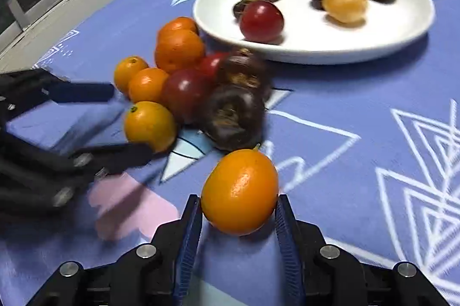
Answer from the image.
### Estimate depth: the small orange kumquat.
about 0.107 m

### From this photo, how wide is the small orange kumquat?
about 0.033 m

